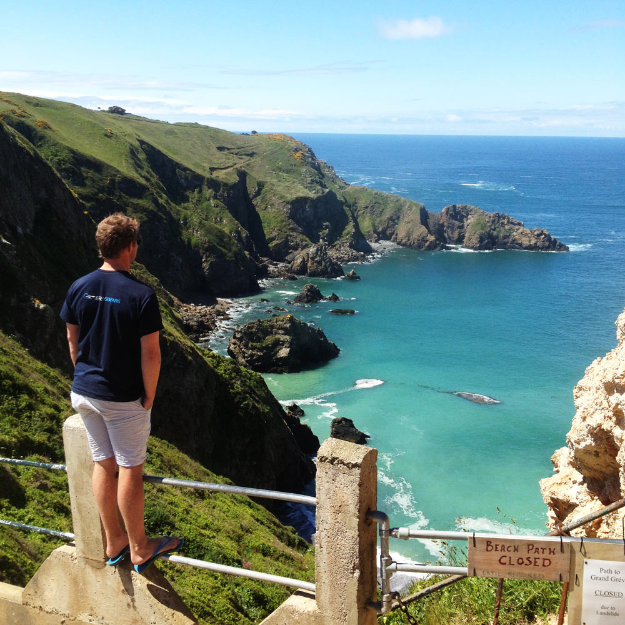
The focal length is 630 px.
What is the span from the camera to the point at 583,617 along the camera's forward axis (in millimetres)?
4422

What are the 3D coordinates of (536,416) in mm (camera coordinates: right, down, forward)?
(19487, 9050, 55219)

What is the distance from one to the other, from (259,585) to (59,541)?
5.00 m

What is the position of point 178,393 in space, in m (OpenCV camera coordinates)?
(-6.62, 4.00, 31.34)

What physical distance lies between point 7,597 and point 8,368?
15.2 m

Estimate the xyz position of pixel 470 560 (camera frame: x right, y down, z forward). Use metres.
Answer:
(1.11, 1.74, 4.46)

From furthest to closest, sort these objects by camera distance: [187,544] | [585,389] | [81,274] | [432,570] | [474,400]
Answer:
1. [474,400]
2. [81,274]
3. [187,544]
4. [585,389]
5. [432,570]

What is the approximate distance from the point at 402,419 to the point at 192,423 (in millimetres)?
26573

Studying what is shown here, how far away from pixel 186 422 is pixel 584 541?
28399 millimetres

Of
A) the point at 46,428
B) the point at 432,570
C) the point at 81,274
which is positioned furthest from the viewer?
the point at 81,274

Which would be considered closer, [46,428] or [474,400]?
[46,428]

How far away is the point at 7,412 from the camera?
17797 millimetres

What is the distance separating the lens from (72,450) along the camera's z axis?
17.7 ft

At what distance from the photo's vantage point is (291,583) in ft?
16.0

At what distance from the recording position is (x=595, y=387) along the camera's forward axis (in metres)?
10.4

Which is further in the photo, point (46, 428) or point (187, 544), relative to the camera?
point (46, 428)

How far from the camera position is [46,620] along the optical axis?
5.72m

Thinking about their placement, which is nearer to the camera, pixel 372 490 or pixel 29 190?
pixel 372 490

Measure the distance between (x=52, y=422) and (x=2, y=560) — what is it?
1019 cm

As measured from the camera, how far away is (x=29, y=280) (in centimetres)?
3044

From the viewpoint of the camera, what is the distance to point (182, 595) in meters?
11.3

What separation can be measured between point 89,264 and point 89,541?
3502 cm

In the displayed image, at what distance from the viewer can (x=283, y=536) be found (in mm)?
23531
